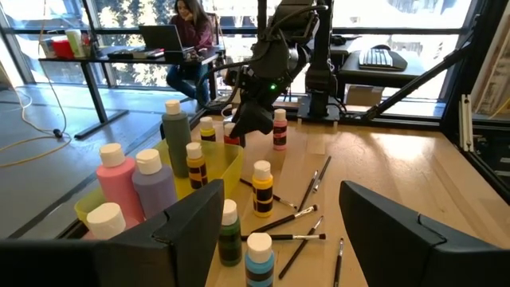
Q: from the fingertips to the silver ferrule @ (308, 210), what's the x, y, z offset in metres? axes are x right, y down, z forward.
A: (0.081, 0.096, 0.347)
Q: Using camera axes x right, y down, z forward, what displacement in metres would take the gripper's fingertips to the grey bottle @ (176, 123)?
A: (-0.165, -0.061, 0.384)
